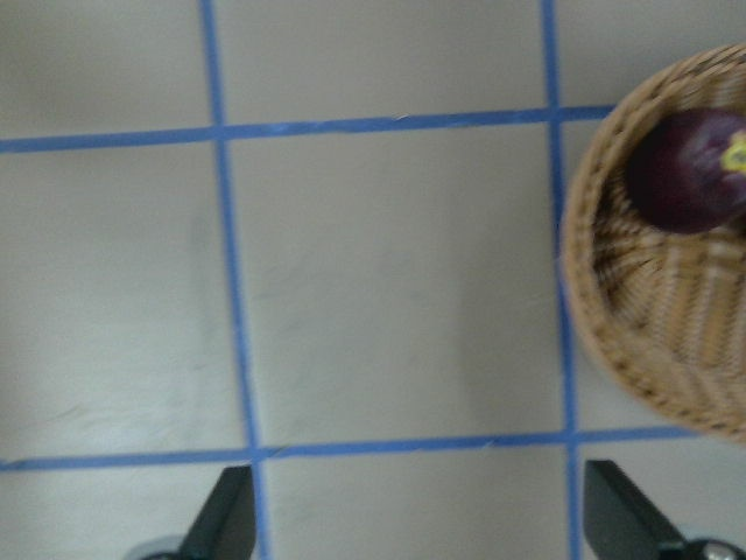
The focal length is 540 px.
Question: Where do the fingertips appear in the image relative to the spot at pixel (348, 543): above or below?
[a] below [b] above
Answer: b

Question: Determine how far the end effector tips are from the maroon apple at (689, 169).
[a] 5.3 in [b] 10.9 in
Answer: b

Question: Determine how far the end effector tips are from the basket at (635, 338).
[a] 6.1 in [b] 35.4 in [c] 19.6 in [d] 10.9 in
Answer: d

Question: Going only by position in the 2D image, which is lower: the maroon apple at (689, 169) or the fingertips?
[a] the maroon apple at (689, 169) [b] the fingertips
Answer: b

